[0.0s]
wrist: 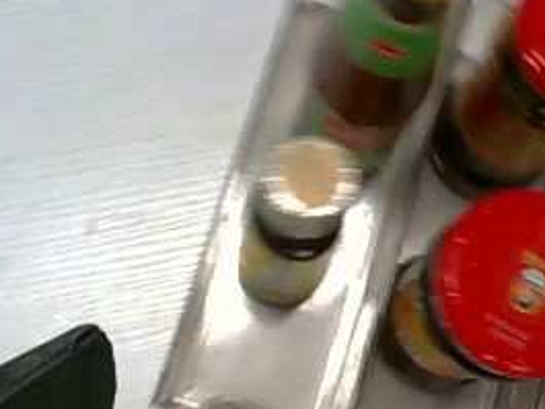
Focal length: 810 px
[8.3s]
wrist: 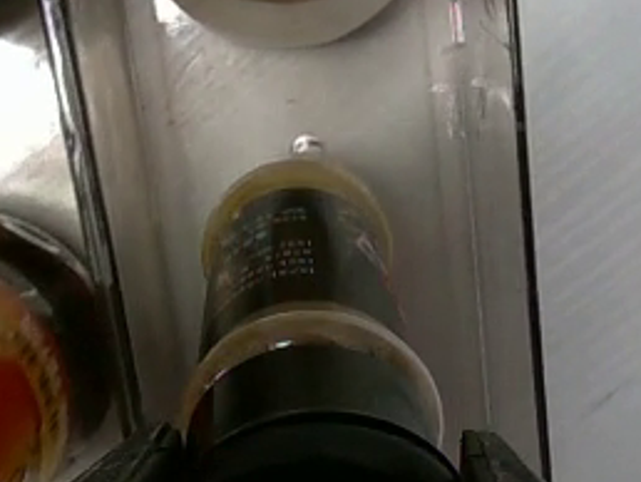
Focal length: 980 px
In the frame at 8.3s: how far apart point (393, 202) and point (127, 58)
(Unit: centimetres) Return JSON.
{"result_cm": 7.0}
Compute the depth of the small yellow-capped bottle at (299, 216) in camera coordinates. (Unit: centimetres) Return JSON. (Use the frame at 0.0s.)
{"result_cm": 25.6}
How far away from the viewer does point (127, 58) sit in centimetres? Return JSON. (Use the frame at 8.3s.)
{"result_cm": 22.8}
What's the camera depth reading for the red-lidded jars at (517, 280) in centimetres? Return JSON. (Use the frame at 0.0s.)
{"result_cm": 27.0}
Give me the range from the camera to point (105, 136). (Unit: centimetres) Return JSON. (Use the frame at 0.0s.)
{"result_cm": 41.2}
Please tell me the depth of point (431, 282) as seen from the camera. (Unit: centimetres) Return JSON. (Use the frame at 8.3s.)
{"result_cm": 24.0}
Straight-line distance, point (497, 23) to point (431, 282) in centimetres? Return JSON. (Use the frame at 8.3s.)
{"result_cm": 6.2}
